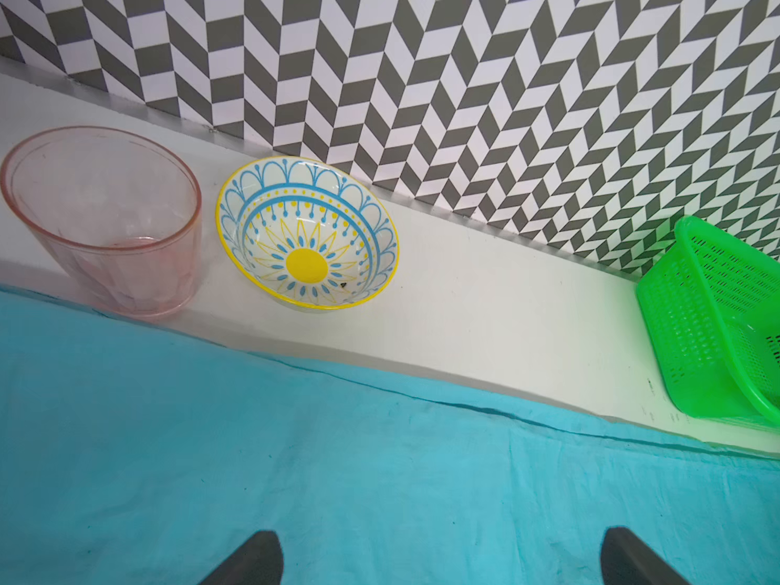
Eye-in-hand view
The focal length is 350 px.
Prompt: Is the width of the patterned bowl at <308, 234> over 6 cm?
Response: yes

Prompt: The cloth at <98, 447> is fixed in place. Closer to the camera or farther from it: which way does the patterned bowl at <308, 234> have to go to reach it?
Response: closer

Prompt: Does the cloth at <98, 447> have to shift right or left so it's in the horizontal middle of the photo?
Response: right

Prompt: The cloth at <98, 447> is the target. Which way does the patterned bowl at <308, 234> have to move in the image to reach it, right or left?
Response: left

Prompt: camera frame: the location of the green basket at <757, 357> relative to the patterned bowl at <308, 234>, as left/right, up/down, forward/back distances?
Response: 67.1 cm to the right; 12.2 cm down; 28.1 cm forward

